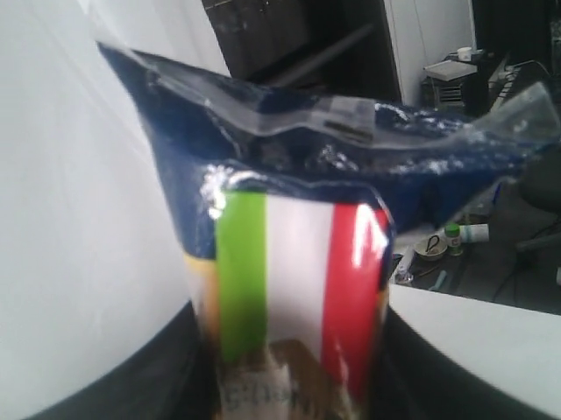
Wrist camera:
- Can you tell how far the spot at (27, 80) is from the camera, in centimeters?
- I'd say 49.9 centimeters.
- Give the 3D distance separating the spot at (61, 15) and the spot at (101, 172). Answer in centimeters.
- Approximately 19.5 centimeters.
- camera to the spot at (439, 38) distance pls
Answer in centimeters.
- I'd estimate 217.4 centimeters.
